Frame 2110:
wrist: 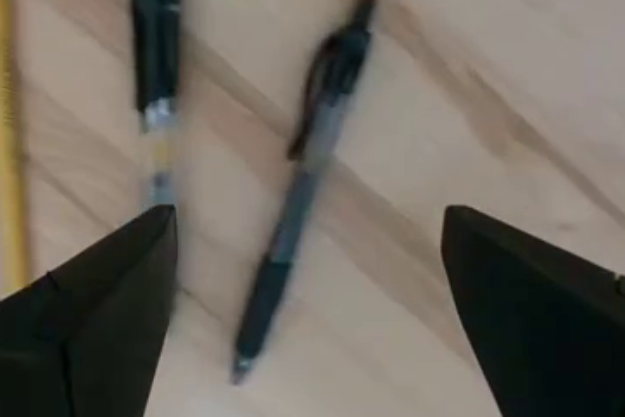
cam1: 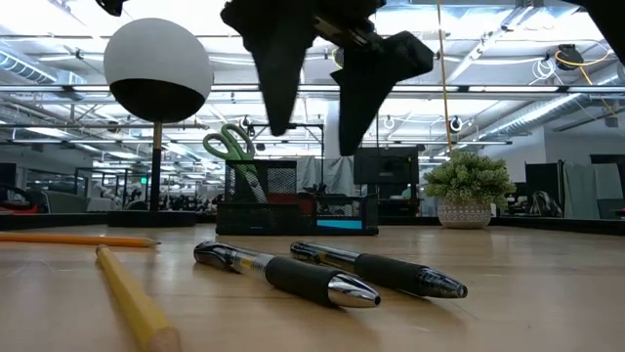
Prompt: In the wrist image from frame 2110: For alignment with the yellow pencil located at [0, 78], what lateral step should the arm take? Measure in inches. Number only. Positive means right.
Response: -4

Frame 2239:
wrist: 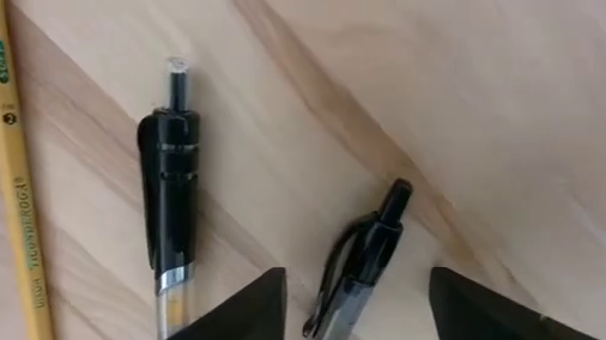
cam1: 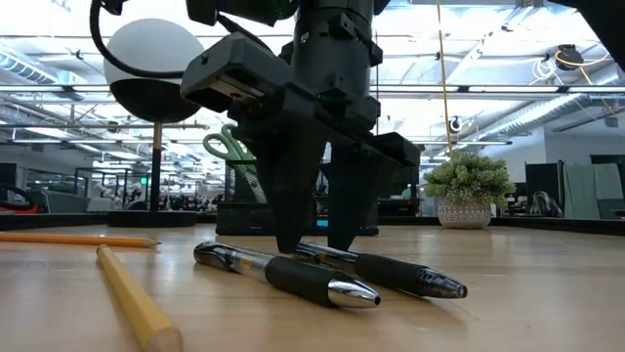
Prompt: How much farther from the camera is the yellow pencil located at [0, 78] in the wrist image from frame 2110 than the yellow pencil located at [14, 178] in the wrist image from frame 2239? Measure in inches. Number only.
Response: 4

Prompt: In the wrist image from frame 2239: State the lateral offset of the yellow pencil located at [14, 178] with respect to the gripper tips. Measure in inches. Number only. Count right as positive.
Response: -3

